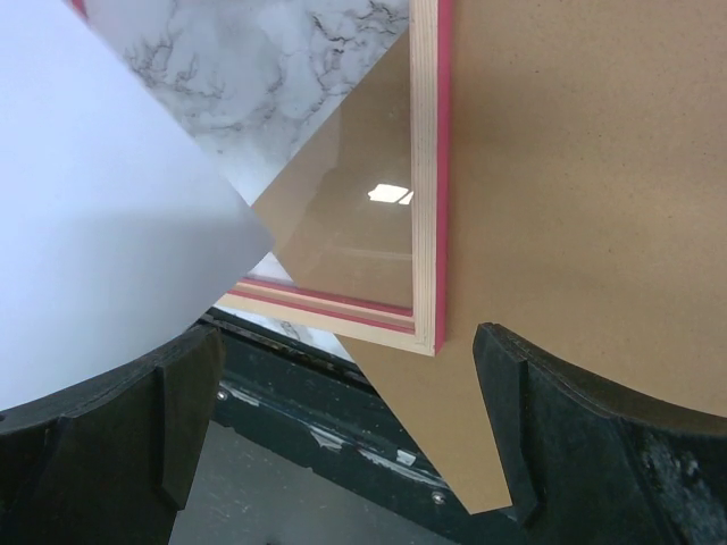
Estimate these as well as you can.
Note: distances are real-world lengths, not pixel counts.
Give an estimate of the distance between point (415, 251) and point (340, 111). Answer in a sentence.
Point (340, 111) lies at a distance from point (415, 251) of about 10.2cm.
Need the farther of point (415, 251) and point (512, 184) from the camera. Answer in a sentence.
For point (415, 251) versus point (512, 184), the deeper object is point (415, 251).
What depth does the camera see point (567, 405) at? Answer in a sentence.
The distance from the camera to point (567, 405) comes out to 8.2cm.
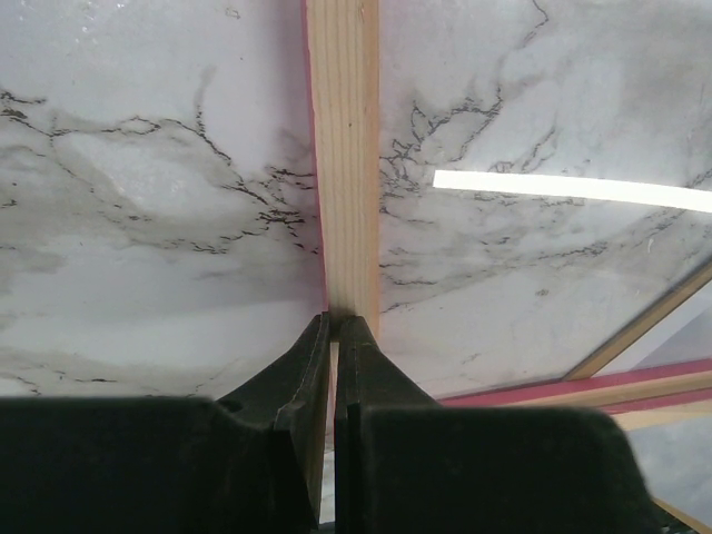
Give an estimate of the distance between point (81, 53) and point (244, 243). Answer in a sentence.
Point (244, 243) lies at a distance from point (81, 53) of about 6.9cm.
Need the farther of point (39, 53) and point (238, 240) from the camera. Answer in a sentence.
For point (39, 53) versus point (238, 240), the deeper object is point (238, 240).
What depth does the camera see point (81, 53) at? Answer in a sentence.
The distance from the camera to point (81, 53) comes out to 11.5cm.
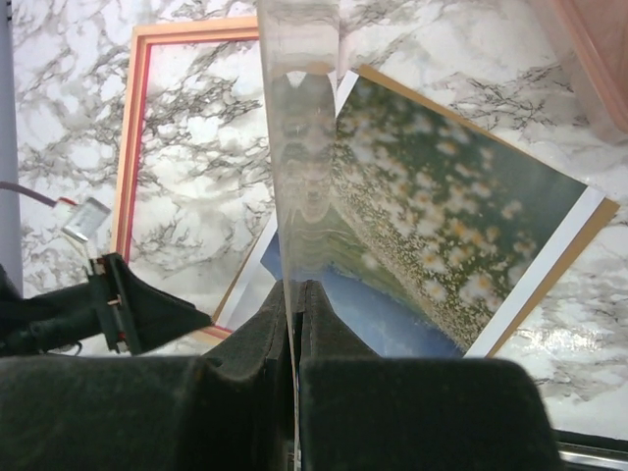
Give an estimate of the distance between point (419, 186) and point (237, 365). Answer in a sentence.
Point (237, 365) lies at a distance from point (419, 186) of about 38.6cm.
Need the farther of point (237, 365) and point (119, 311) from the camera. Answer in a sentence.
For point (237, 365) versus point (119, 311), the deeper object is point (119, 311).
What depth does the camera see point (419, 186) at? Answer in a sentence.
The distance from the camera to point (419, 186) comes out to 42.5cm.
